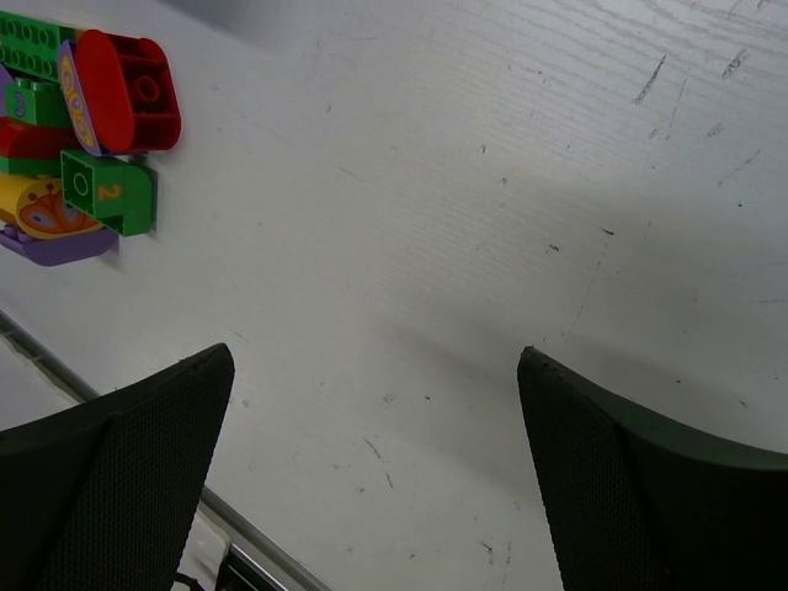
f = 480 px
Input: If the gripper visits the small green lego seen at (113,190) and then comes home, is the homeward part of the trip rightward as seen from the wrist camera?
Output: Yes.
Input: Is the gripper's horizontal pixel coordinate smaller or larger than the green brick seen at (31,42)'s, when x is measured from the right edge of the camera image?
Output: Smaller.
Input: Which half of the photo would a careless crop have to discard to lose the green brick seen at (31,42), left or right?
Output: Left.
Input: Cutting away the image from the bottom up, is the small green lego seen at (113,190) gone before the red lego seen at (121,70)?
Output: Yes.
